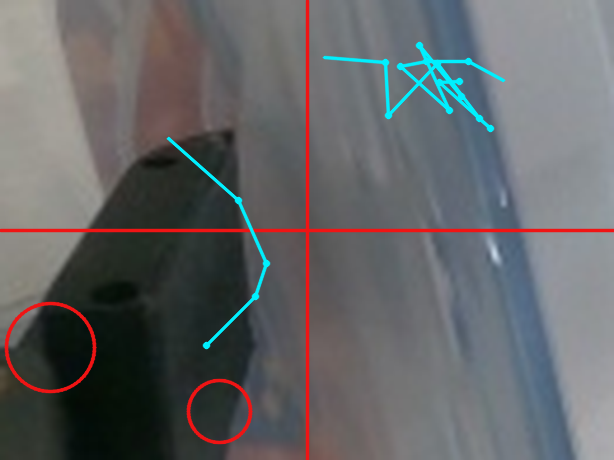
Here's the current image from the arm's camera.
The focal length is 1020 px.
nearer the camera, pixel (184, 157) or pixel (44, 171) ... Pixel (184, 157).
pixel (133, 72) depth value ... 12.9 cm.
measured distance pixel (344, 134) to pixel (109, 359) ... 3.7 cm.
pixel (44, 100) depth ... 15.2 cm.
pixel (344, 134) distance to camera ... 10.4 cm.
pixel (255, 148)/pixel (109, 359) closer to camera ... Pixel (109, 359).
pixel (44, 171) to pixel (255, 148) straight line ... 4.8 cm.
